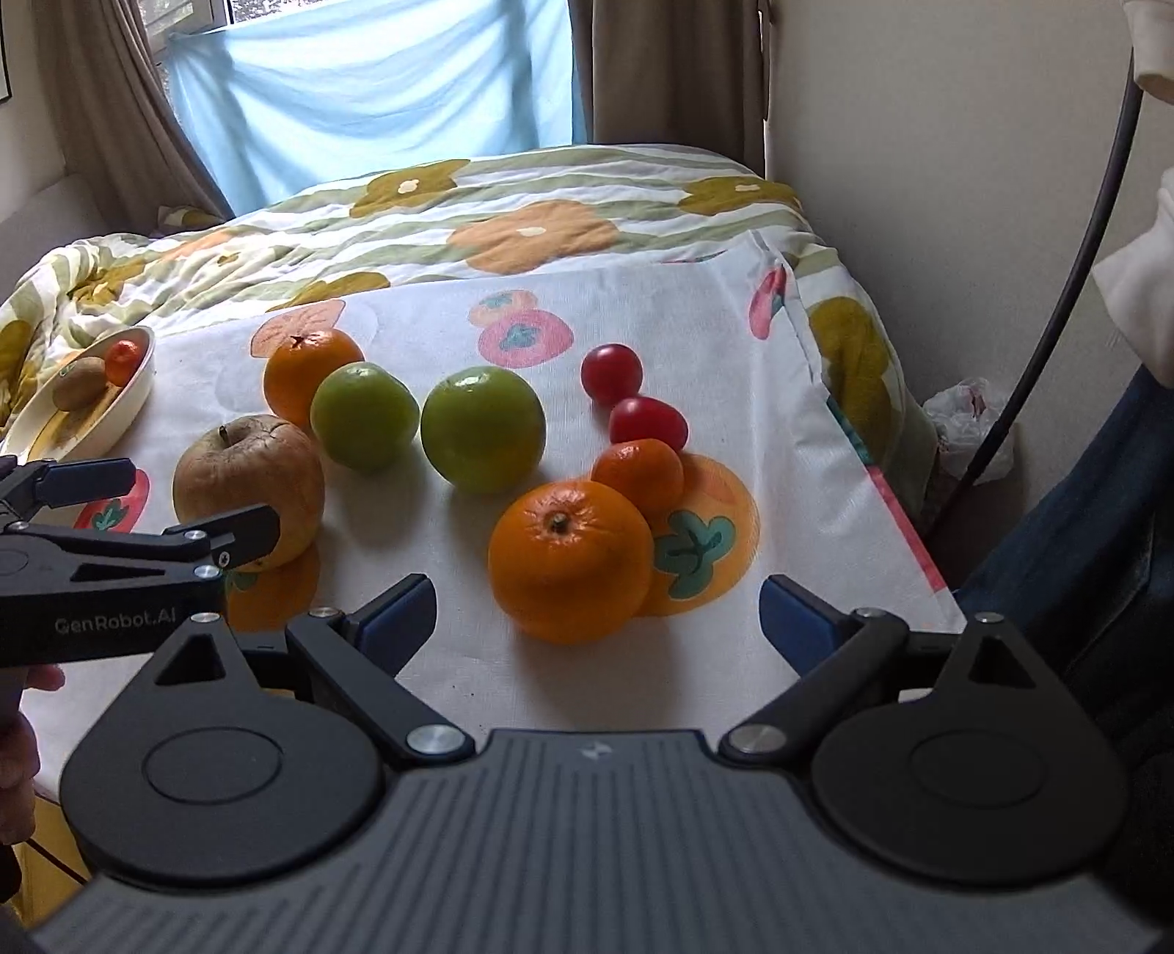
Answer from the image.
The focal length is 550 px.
Input: Could you tell me the width of the large orange at [569, 558]? Answer in inches. Return JSON.
Output: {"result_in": 2.2}
Input: how far away is the small mandarin at [637, 474] from the camera in this shot
Answer in inches. Return JSON.
Output: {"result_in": 8.2}
Input: I want to know how far the cream bowl at [129, 412] is from the camera. Answer in inches. Return JSON.
Output: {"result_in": 11.2}
Input: Any idea how far the small mandarin at [637, 474] is from the wrinkled yellow-brown apple at [250, 481]? Answer in inches. Return JSON.
Output: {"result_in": 5.9}
Input: Tell me the distance between the camera and the wrinkled yellow-brown apple at [250, 481]. Answer in inches. Return JSON.
Output: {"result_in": 7.1}
